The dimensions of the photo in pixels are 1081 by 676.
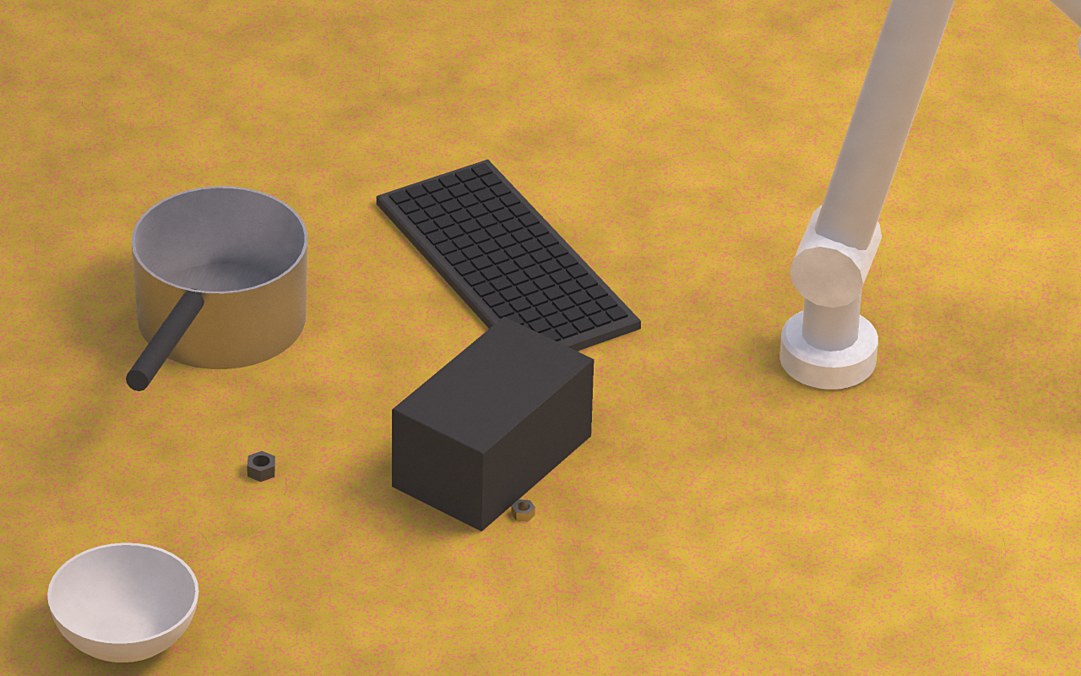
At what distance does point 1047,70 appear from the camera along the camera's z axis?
494.1 cm

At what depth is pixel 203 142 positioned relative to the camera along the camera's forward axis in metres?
4.811

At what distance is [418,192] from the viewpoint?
472.4 centimetres

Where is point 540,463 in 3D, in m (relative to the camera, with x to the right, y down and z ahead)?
(0.000, 0.117, 4.390)

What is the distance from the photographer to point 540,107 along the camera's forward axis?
4.870 meters

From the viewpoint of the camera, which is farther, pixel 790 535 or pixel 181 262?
pixel 181 262

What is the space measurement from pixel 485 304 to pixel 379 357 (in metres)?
0.122

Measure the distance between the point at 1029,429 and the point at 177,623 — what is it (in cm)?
86.6

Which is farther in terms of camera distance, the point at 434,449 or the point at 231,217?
the point at 231,217

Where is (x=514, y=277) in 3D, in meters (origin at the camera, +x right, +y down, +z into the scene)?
(-0.025, -0.059, 4.619)

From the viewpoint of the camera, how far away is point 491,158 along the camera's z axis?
480.0 centimetres

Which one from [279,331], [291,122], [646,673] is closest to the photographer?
[646,673]

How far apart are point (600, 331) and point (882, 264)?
0.313 metres

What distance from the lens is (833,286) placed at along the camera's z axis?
4445 mm

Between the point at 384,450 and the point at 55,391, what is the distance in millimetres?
327

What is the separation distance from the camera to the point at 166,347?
4.374 metres

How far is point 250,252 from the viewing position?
4.635 metres
